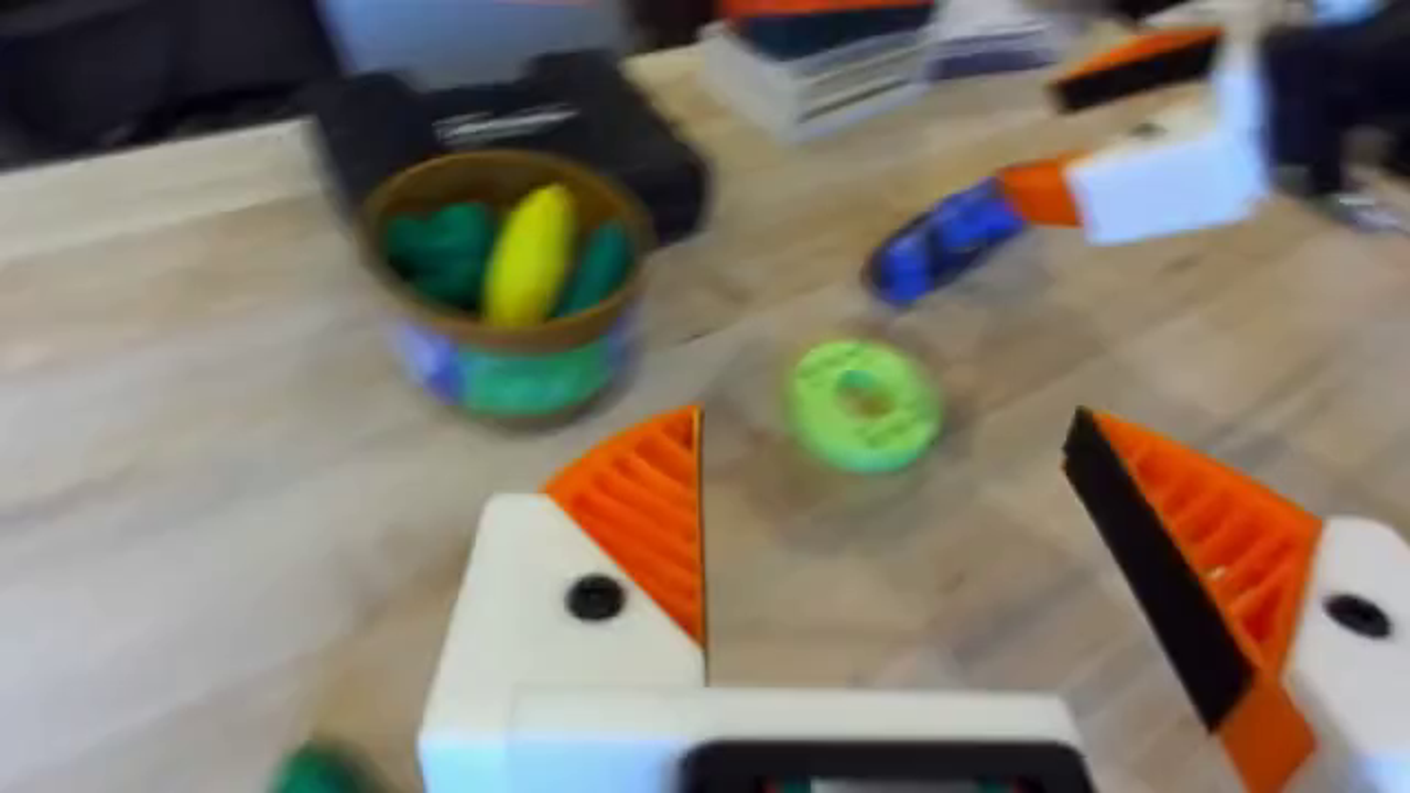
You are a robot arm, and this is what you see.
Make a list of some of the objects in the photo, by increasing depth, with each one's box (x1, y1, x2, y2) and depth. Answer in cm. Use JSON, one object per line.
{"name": "round container", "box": [364, 150, 654, 425], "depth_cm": 39.6}
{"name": "yellow toy banana", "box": [485, 185, 575, 326], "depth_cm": 39.9}
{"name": "dark green object", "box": [383, 203, 496, 311], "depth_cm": 40.6}
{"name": "dark green object", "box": [555, 220, 632, 317], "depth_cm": 41.1}
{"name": "green ring", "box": [787, 339, 943, 474], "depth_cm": 48.8}
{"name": "black plastic case", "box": [308, 51, 709, 242], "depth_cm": 49.4}

